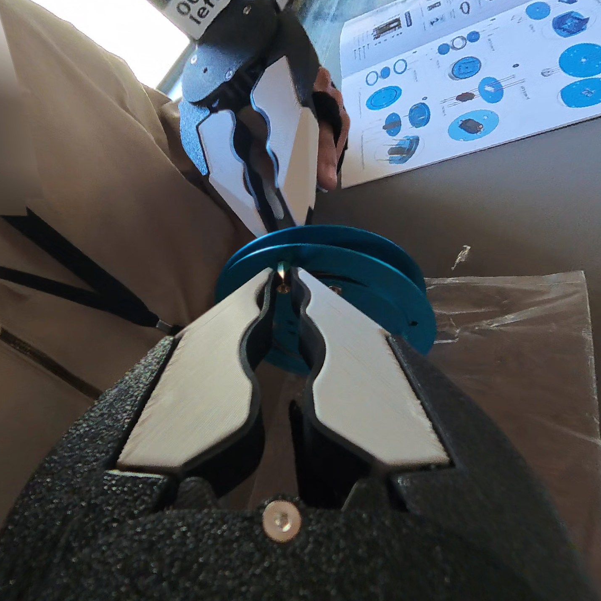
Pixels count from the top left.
[request] dist the surface at (198, 144) to the plastic bag @ (515, 347)? Answer in centimetres. No need to be exact. Write numbers in words.
[reply] twenty-two centimetres
[request] What's the distance to the plastic bag @ (515, 347) from the camera position? Answer in centimetres. No need to be exact. Write numbers in words.
[reply] twenty-one centimetres
[request] How far back is the surface at (354, 49) relative to the surface at (441, 90), as seen by the camera? Answer in centimetres. No need to be exact. Write numbers in words.
[reply] ten centimetres
